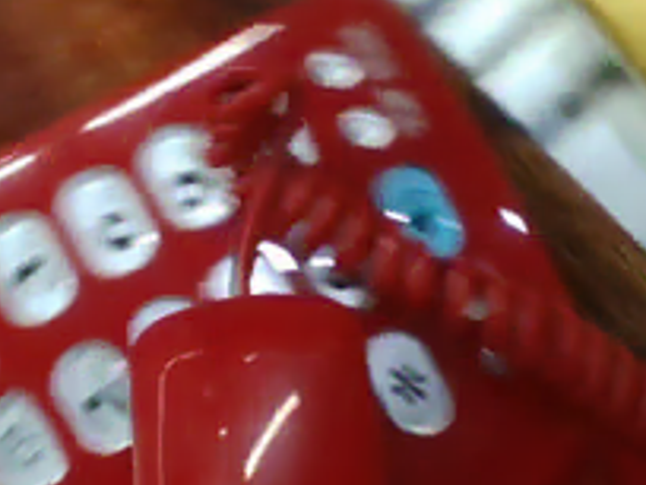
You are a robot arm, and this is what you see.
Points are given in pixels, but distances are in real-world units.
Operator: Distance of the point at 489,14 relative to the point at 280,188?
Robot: 2.8 in
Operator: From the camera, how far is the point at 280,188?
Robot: 11.7 in
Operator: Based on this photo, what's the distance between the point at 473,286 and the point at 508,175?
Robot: 1.5 in
